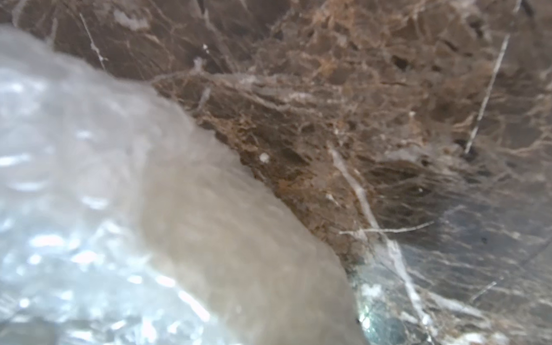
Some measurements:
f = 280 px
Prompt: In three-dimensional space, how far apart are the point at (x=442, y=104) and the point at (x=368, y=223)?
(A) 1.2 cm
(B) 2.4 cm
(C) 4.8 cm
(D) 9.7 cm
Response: C

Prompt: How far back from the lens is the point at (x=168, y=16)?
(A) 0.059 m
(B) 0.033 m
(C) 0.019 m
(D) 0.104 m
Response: D

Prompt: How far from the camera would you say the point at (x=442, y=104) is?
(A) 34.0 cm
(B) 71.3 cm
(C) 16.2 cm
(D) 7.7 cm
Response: D

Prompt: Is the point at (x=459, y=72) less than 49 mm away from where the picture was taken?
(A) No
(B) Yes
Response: A

